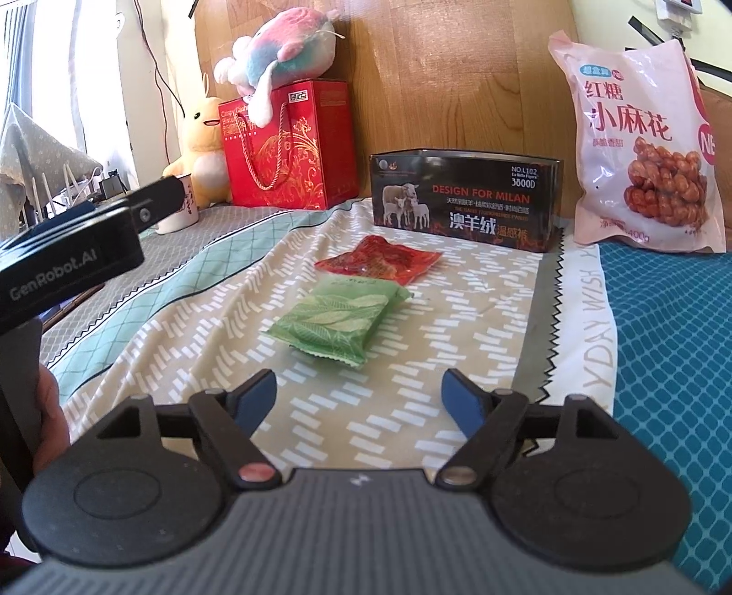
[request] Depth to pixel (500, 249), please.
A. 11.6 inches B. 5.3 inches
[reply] A
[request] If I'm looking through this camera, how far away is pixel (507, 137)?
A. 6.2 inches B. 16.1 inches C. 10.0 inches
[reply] B
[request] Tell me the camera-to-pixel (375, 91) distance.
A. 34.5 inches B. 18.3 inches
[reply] B
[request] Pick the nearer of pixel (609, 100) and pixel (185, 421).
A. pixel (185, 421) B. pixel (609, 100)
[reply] A
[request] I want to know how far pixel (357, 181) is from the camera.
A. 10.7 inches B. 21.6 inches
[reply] B
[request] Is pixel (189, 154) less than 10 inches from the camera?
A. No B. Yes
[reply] A
